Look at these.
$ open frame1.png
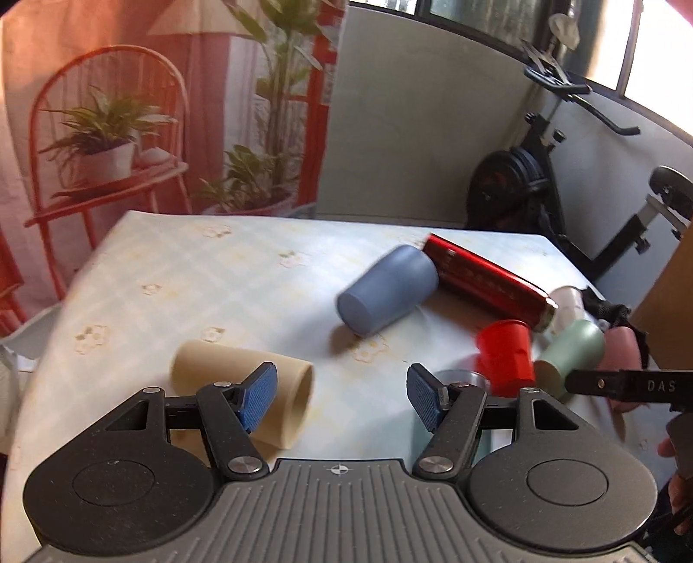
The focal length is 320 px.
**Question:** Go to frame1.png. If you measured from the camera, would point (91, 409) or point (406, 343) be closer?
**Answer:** Point (91, 409)

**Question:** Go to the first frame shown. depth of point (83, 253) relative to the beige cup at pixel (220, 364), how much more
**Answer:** Approximately 418 mm

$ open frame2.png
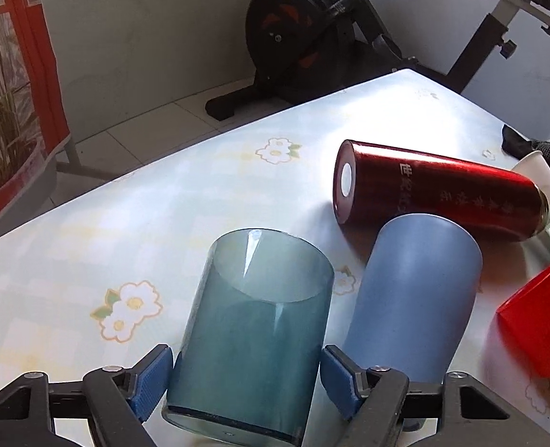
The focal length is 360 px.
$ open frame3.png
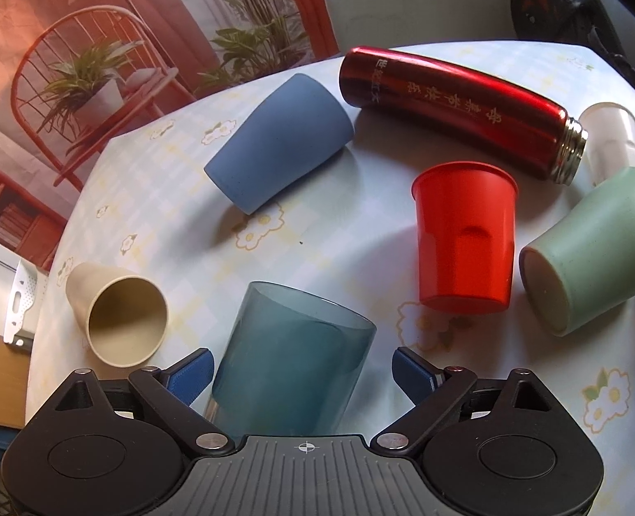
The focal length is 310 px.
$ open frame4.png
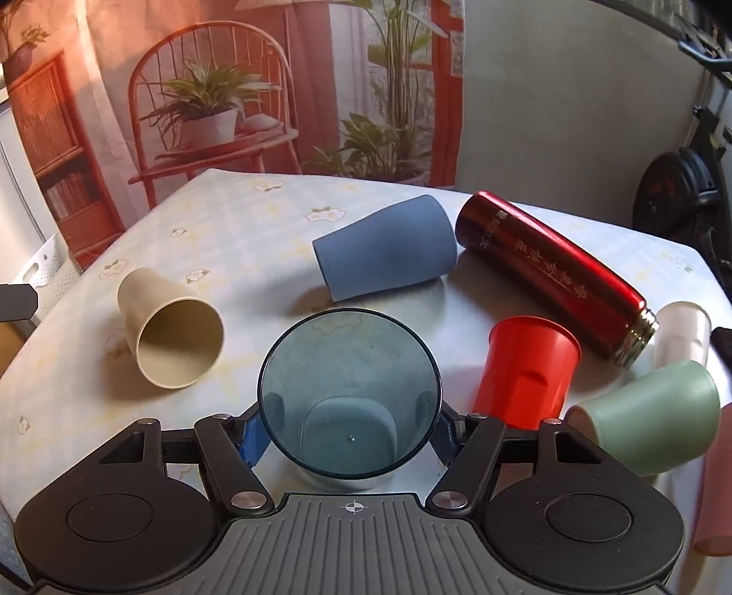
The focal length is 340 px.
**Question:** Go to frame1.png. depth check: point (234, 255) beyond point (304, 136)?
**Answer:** No

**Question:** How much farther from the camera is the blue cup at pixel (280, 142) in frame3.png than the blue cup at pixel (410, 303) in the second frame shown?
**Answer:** 52 mm

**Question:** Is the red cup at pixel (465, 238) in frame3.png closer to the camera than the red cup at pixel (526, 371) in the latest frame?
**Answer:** Yes

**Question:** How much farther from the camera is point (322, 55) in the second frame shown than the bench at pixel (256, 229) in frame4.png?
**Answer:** 723 mm

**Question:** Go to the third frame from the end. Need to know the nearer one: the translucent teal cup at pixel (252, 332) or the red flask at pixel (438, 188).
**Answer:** The translucent teal cup

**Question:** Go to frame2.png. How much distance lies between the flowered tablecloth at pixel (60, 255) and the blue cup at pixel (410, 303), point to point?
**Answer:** Approximately 225 mm

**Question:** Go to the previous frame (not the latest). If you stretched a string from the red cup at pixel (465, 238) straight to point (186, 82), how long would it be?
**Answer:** Approximately 866 mm

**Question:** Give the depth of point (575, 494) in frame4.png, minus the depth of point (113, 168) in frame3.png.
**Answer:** -339 mm

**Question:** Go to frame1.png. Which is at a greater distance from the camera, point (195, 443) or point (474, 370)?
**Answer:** Point (474, 370)

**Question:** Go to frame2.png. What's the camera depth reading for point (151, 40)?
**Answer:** Approximately 1109 mm

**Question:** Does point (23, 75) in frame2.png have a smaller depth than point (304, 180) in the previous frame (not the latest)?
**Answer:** No

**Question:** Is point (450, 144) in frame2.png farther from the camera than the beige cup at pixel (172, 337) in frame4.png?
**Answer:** Yes

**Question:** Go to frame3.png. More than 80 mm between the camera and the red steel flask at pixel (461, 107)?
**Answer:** Yes

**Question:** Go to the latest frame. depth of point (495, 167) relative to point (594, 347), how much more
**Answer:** Approximately 1002 mm

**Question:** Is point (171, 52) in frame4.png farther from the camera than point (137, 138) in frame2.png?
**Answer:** No

